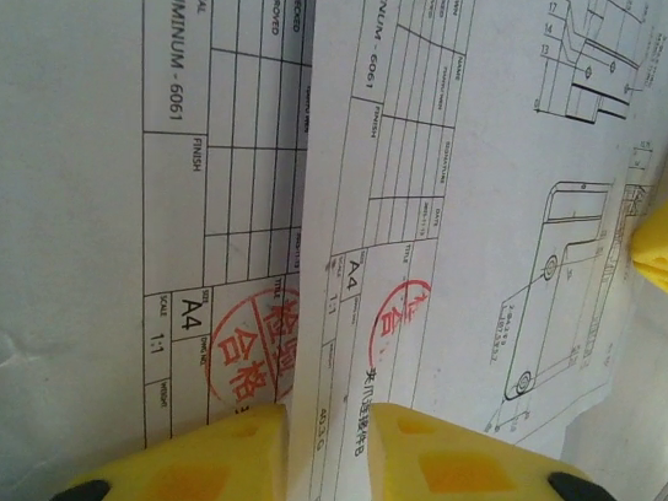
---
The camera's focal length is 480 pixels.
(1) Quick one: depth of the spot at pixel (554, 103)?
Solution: 135 mm
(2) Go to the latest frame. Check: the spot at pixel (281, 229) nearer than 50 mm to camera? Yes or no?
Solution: no
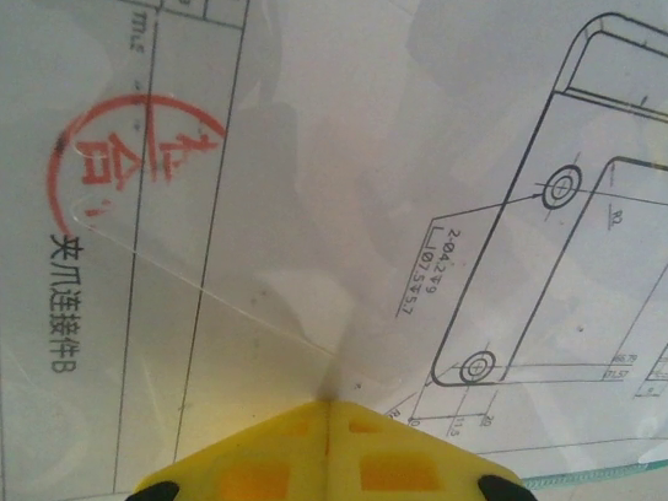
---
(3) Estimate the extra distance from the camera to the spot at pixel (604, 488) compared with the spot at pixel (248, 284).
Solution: 85 mm
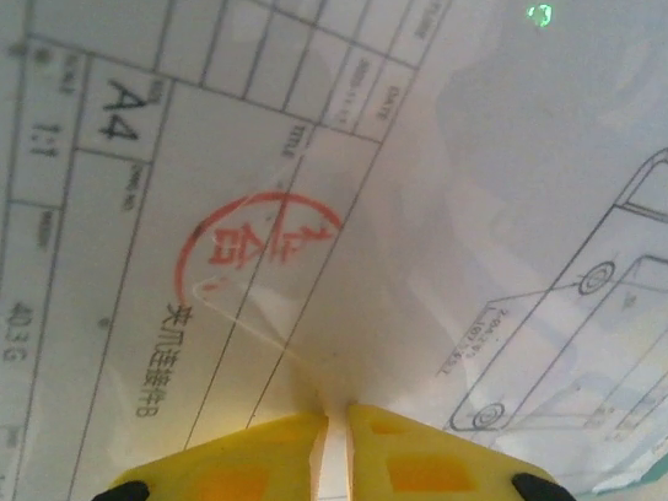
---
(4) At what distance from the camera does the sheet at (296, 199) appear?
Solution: 62 mm
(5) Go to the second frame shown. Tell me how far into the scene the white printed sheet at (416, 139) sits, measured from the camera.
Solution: 85 mm
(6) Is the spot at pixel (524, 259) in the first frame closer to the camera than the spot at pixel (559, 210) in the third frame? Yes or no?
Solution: no
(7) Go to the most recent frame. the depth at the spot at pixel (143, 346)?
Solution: 66 mm
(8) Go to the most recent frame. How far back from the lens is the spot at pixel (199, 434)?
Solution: 80 mm
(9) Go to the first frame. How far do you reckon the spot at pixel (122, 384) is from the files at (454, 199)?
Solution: 80 mm
